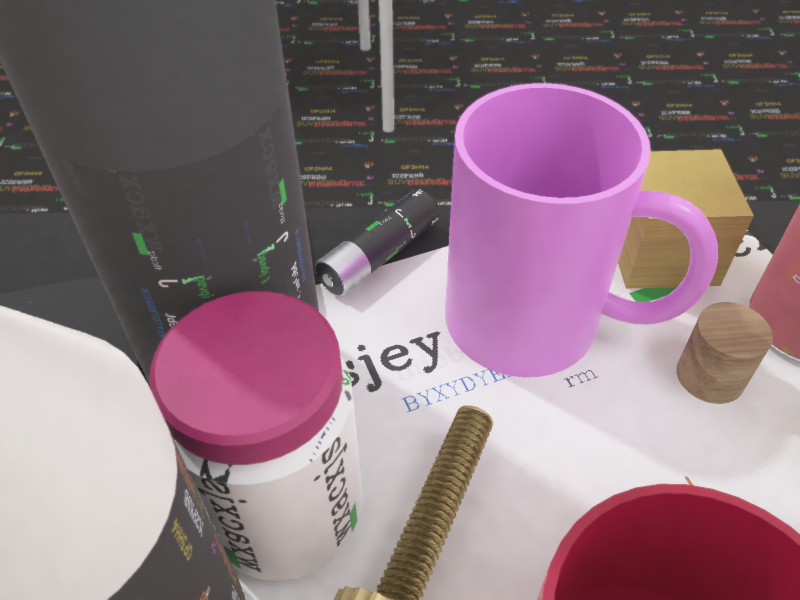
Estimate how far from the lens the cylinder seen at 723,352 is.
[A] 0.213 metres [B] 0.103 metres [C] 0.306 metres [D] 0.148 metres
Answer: C
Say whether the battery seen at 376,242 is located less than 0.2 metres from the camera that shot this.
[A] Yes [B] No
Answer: B
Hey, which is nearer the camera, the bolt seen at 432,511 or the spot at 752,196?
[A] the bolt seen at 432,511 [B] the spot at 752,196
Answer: A
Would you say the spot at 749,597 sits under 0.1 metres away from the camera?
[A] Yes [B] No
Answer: B
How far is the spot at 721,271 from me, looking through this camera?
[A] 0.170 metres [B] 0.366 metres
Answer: B
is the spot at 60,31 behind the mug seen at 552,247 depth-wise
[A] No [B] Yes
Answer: A
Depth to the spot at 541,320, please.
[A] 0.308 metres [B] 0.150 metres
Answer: A
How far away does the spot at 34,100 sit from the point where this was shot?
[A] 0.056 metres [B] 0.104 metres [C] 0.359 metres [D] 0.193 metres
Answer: D
